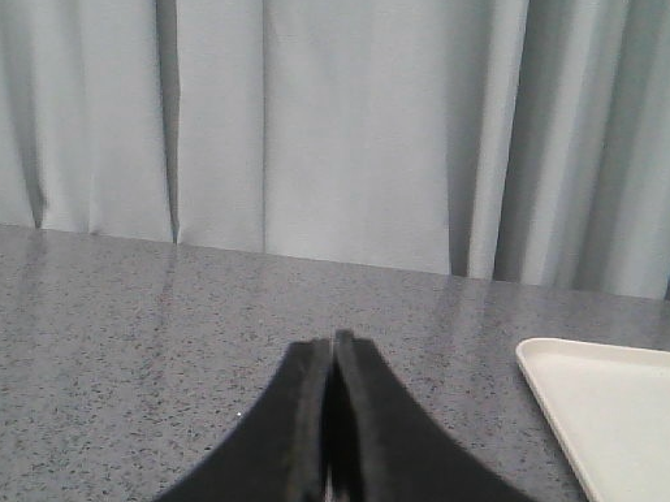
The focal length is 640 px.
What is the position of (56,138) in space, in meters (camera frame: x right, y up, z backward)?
(-0.272, 0.110, -0.624)

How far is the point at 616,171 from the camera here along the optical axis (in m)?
0.651

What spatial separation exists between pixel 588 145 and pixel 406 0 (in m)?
0.234

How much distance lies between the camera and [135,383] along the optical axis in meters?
0.365

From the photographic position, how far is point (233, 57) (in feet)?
1.912

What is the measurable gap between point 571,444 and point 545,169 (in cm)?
35.5

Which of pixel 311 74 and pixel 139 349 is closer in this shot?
pixel 139 349

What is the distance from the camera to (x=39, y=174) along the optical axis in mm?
641

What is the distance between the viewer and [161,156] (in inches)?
24.45

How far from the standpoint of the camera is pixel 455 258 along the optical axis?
66.1cm

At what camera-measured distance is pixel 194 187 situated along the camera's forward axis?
0.623 m

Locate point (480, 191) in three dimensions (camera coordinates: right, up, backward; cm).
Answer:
(14.5, 5.9, -63.5)

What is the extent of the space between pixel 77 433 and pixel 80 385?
4.9cm

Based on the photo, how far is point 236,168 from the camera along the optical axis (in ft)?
2.024

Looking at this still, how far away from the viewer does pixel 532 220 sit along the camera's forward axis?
65.4 cm

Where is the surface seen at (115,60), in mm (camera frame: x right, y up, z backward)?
(-204, 177, -589)

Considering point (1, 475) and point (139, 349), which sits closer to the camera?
point (1, 475)

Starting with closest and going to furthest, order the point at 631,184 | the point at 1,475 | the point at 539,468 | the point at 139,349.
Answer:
1. the point at 1,475
2. the point at 539,468
3. the point at 139,349
4. the point at 631,184

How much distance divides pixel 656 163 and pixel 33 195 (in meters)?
0.617

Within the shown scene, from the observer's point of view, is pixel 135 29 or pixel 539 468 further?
pixel 135 29

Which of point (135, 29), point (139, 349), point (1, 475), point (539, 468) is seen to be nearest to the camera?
point (1, 475)

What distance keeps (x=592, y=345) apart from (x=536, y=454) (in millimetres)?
150

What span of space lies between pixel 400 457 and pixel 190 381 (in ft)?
1.026
